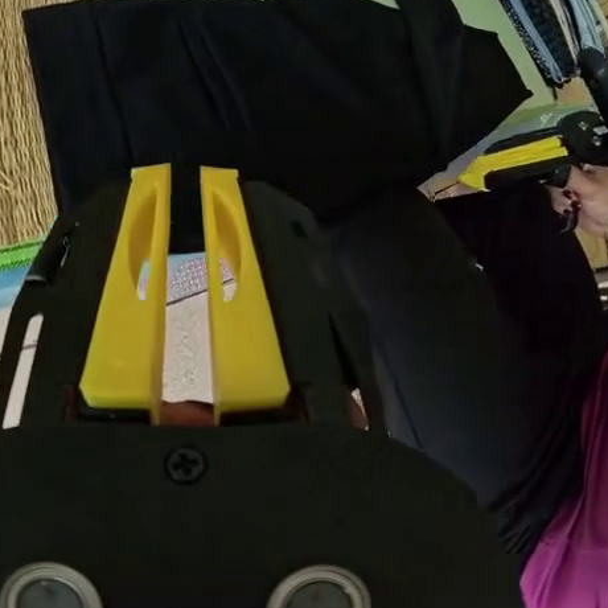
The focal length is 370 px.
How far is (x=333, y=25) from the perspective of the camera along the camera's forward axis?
0.430m

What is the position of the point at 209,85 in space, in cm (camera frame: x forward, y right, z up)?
(31.5, -8.6, 21.4)

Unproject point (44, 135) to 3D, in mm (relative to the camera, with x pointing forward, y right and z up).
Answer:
(237, -217, 135)

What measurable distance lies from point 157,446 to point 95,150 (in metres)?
0.292

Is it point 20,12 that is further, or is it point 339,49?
point 339,49

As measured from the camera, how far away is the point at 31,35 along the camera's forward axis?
8.42 inches

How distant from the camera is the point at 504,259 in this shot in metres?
0.770

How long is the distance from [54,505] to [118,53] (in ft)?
1.196

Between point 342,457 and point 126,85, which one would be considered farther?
point 126,85

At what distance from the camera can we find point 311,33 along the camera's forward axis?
403 mm

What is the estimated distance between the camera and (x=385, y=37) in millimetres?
495

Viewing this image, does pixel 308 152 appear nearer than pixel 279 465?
No

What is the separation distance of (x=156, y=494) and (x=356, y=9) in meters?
0.633

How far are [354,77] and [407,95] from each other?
0.113 m

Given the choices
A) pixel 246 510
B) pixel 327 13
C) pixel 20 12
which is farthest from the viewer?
pixel 327 13

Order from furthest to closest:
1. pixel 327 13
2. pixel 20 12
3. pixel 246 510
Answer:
pixel 327 13
pixel 20 12
pixel 246 510

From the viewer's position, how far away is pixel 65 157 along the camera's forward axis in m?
0.245

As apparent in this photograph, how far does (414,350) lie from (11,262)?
0.410 meters

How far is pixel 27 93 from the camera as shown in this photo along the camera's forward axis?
22.3cm

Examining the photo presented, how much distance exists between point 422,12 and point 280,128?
496 mm

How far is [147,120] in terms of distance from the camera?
0.282m

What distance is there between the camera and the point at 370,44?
47.2cm

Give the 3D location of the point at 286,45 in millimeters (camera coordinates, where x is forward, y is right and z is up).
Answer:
(373, -5, 301)
